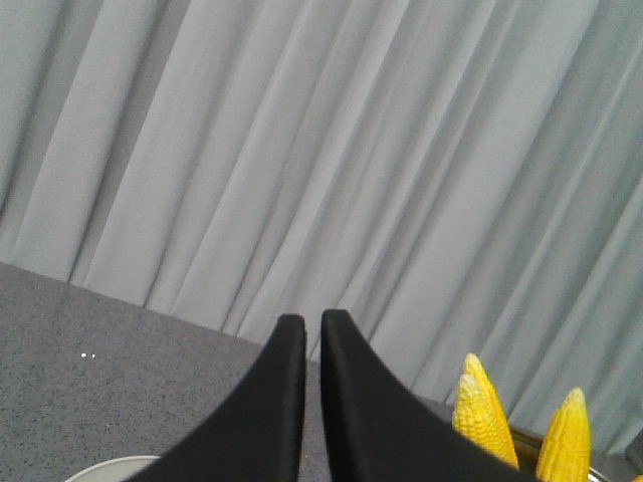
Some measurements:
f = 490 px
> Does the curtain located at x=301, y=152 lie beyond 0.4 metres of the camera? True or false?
True.
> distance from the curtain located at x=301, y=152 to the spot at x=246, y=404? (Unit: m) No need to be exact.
0.73
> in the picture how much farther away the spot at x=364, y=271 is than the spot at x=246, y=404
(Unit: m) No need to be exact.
0.75
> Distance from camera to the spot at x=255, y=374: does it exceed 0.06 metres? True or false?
True.
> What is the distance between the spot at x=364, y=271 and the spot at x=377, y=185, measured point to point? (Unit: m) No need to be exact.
0.14
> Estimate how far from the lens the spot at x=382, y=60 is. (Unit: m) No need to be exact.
0.77
